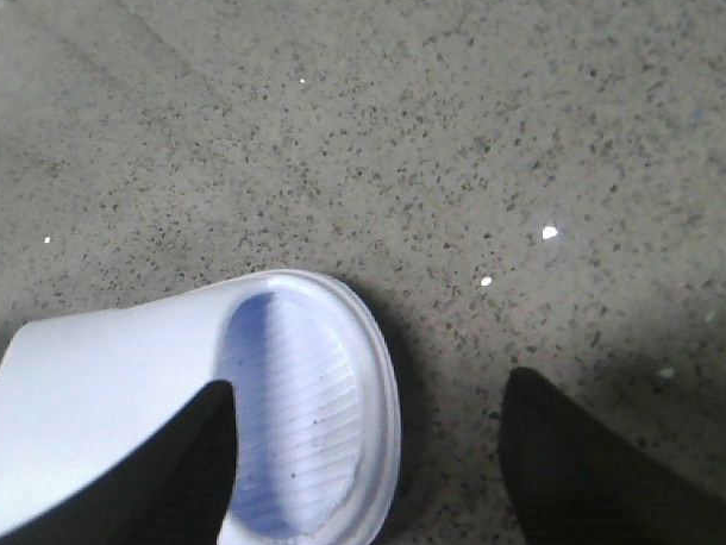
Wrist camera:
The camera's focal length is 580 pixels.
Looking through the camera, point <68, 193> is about 33 cm away.
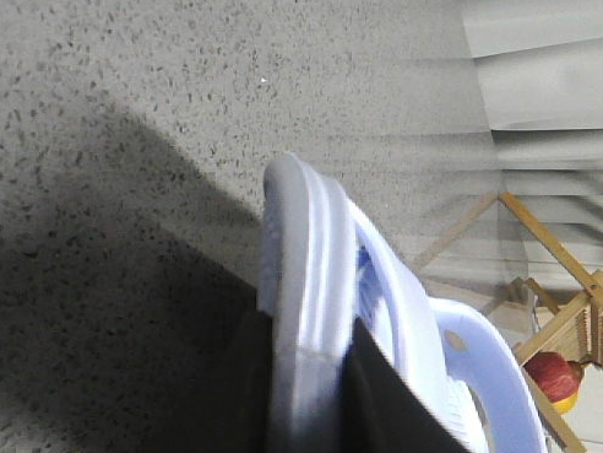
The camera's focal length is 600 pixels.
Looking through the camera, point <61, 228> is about 17 cm away.
